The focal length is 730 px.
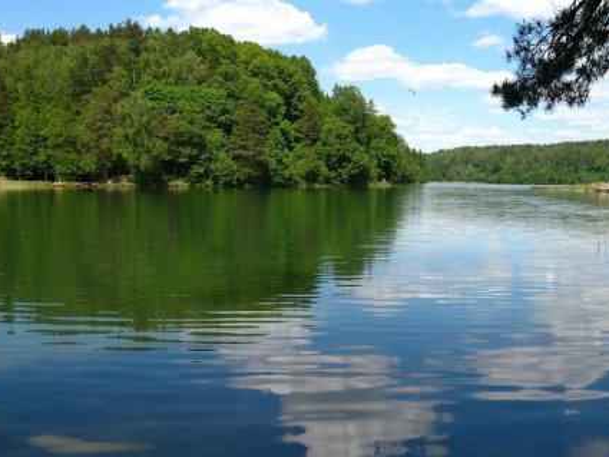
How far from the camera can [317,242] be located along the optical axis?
27715 mm

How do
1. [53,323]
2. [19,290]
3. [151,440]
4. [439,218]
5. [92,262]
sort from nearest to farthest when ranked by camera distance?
[151,440] → [53,323] → [19,290] → [92,262] → [439,218]

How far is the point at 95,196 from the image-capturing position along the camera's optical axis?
66.1m

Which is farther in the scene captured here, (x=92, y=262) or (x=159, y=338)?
(x=92, y=262)

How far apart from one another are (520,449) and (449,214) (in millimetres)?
42651

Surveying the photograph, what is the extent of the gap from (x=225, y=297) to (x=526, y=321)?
6092mm

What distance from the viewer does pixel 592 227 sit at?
3826 centimetres

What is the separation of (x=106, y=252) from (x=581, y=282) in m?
14.1

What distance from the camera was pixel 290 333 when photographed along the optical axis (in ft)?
38.9

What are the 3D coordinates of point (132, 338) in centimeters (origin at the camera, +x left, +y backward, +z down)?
(263, -1128, 169)

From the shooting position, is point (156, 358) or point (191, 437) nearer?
point (191, 437)

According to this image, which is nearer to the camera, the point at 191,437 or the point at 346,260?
the point at 191,437

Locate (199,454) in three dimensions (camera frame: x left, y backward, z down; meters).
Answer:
(0.94, -6.60, 2.04)

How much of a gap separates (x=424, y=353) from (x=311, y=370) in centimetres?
192

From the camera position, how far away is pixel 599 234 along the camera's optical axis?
33.6 metres

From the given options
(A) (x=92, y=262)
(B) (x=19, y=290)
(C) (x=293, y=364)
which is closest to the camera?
(C) (x=293, y=364)

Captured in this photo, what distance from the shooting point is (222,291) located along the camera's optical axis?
16.1 meters

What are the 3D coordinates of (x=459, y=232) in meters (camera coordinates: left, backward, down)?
(-7.11, -33.43, 0.20)

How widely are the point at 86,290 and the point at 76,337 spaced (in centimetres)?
484

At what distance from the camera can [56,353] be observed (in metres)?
10.3

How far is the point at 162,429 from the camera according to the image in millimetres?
7247

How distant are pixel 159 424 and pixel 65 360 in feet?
10.2

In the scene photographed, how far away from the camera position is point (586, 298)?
1581cm
